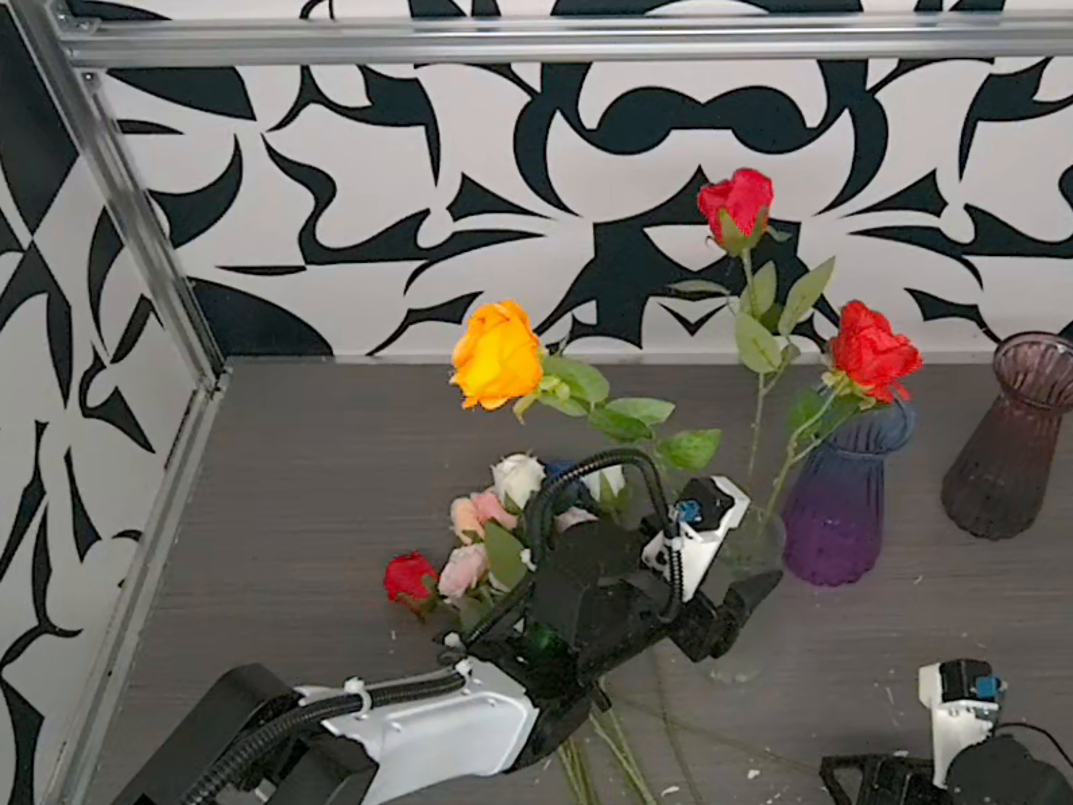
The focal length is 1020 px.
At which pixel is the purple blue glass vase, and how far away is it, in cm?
(831, 514), 107.2 cm
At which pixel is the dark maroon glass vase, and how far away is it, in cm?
(998, 479), 101.7 cm
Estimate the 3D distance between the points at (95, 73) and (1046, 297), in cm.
105.3
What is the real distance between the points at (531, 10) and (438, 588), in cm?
55.8
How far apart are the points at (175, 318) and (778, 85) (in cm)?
73.6
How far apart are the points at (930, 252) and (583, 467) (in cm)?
70.3
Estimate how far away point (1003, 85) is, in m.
1.010
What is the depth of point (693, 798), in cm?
90.1
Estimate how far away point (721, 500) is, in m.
0.745
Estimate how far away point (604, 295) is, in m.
1.223
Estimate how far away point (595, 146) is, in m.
1.073
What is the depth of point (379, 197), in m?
1.120
